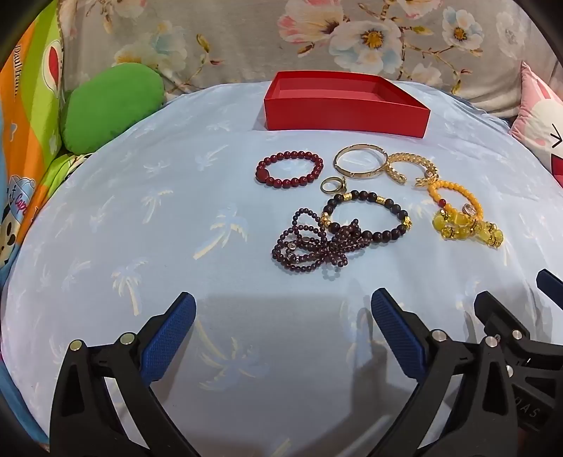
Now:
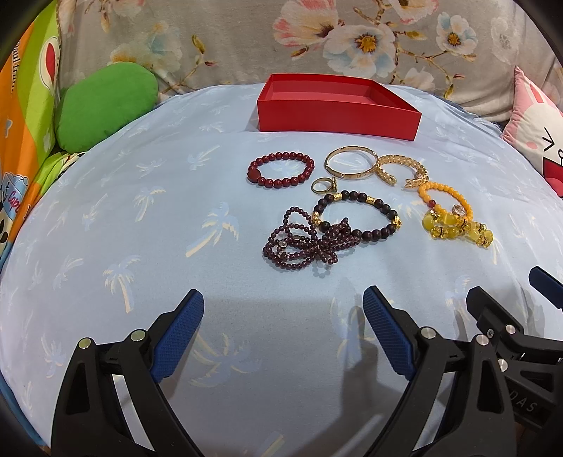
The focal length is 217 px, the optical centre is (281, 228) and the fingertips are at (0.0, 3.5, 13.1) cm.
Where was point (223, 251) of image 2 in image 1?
[232, 253]
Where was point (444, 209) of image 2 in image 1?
[454, 208]
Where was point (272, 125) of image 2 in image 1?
[280, 123]
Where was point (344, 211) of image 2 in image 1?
[354, 211]
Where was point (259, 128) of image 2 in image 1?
[267, 126]
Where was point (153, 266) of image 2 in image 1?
[162, 268]
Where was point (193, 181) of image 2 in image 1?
[200, 181]
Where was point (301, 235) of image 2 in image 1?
[311, 236]
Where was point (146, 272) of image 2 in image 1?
[154, 275]
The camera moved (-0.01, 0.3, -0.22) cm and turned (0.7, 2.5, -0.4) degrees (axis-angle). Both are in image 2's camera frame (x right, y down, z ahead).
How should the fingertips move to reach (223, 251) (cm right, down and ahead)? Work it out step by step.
Match in image 1: (232, 253)
Lens distortion: small
Corrected for the turn = (232, 253) rotated by (-0.7, -2.5, 0.4) degrees = (222, 256)
Parallax in y = 256 - 251 = 5 px, too small to triangulate
Estimated depth ≈ 15.0 cm
Right of the camera = (x - centre x) · depth / focal length = (223 - 281) · 15.0 / 217 = -4.0 cm
Down from the camera = (y - centre y) · depth / focal length = (251 - 228) · 15.0 / 217 = 1.6 cm
From the fingertips = (right, down, depth) - fingertips = (-4.0, 1.6, 15.0) - (0.0, 3.5, 13.1) = (-4.0, -1.9, 1.9) cm
Between the fingers? no
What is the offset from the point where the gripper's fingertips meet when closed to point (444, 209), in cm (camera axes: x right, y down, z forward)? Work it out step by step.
Match in image 1: (454, 208)
Lens distortion: too large to triangulate
Estimated depth ≈ 16.1 cm
Right of the camera ≈ 15.2 cm
Down from the camera ≈ -1.8 cm
From the fingertips = (right, down, depth) - fingertips = (15.2, -1.8, 16.1) - (0.0, 3.5, 13.1) = (15.2, -5.3, 3.0) cm
Between the fingers? no
